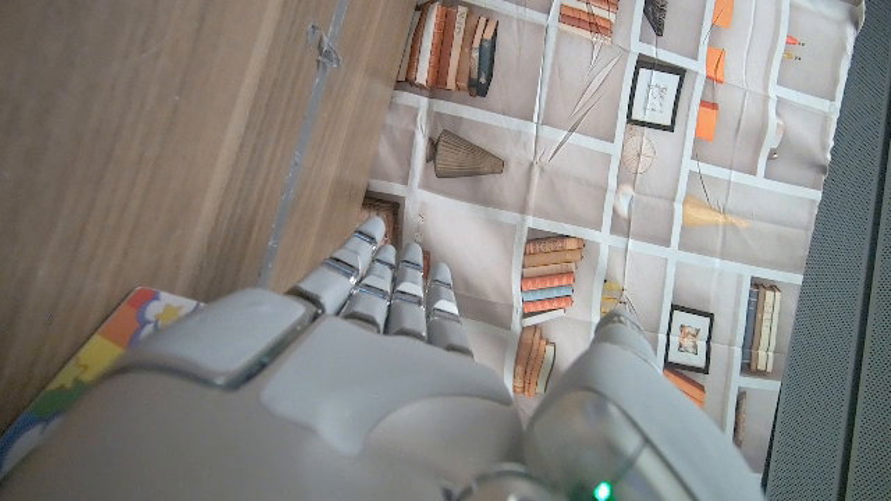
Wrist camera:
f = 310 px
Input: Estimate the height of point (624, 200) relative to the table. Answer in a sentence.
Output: Measured up from the table, point (624, 200) is at 44.7 centimetres.
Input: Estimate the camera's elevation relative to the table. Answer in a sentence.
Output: The lens's height over the table is 11.5 centimetres.
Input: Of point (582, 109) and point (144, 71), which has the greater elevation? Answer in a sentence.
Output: The one that's higher is point (582, 109).
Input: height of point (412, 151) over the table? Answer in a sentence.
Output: Relative to the table, the height of point (412, 151) is 5.6 centimetres.
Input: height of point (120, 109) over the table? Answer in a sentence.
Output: Measured up from the table, point (120, 109) is at 0.0 centimetres.
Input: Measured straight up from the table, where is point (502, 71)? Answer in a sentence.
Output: Point (502, 71) is 17.2 centimetres above the table.
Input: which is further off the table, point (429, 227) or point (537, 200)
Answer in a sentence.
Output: The one that's higher is point (537, 200).
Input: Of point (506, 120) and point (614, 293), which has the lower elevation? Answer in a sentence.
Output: The one that's lower is point (506, 120).
